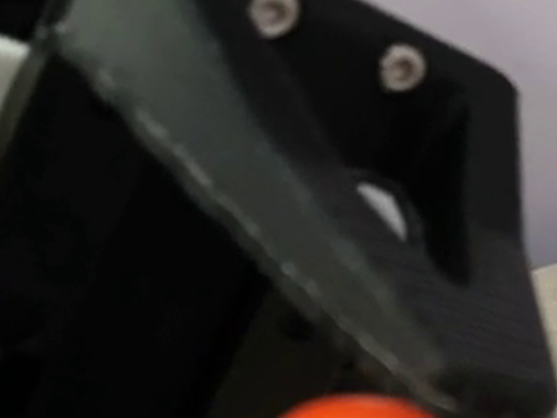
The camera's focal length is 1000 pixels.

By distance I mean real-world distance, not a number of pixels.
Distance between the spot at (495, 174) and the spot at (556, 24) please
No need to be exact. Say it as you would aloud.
Twenty-six inches.
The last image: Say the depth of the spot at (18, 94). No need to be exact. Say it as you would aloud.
Six inches.
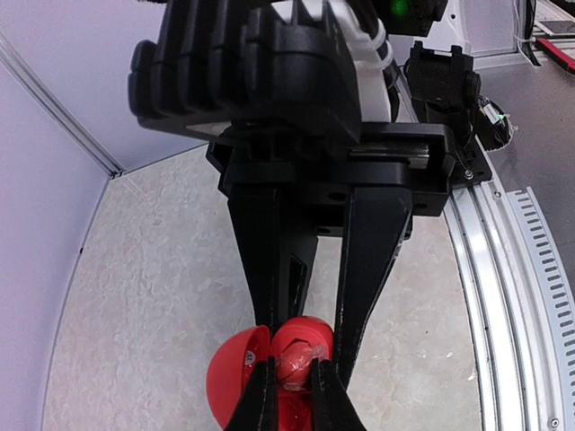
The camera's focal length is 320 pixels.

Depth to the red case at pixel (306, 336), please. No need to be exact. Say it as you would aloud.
Four inches.
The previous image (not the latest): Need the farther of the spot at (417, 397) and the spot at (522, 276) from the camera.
The spot at (522, 276).
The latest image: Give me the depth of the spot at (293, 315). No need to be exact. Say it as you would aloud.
Five inches.
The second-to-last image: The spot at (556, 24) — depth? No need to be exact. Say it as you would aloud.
Twenty-nine inches.
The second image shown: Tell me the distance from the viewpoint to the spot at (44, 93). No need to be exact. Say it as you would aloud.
Twenty-two inches.
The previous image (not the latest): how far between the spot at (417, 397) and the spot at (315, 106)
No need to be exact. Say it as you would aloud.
Two inches.
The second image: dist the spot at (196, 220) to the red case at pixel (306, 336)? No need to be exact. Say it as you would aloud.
Eighteen inches.
